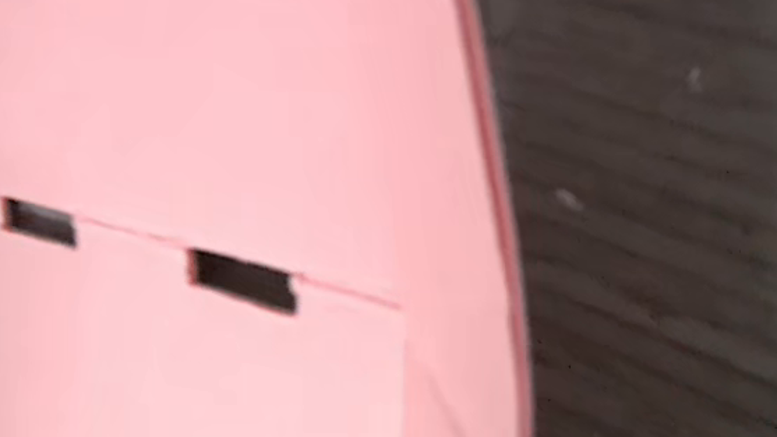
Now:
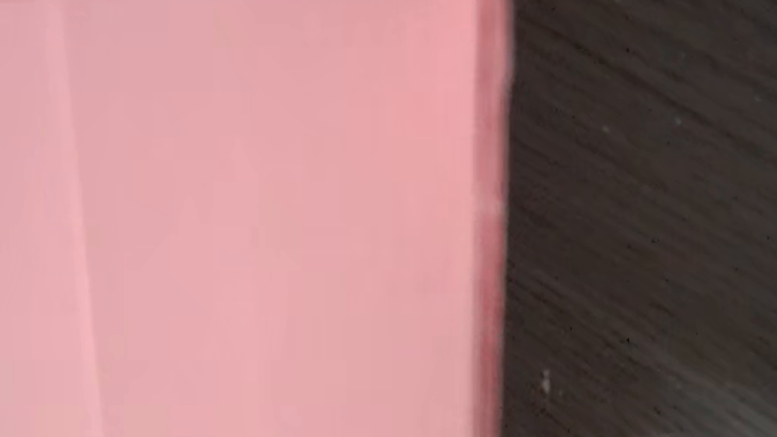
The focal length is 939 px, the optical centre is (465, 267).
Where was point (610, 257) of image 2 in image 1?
out of view
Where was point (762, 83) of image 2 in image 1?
out of view
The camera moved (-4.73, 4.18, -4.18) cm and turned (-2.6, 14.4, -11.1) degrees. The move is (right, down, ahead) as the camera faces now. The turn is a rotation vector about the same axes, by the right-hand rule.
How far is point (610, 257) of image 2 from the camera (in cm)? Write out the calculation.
Match in image 1: out of view, so can't triangulate
Depth ≈ 15.0 cm
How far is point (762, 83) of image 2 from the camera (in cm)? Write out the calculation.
Match in image 1: out of view, so can't triangulate
Depth ≈ 13.8 cm
